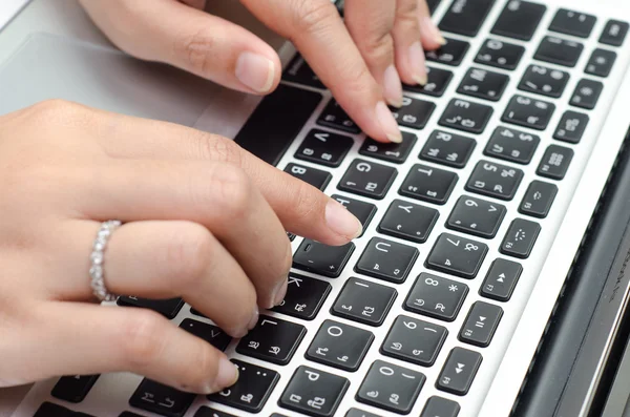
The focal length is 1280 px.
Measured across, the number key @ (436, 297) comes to 0.015 metres.
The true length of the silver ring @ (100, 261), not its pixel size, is 0.019 metres.
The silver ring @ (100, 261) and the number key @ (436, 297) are 0.091 metres apart.
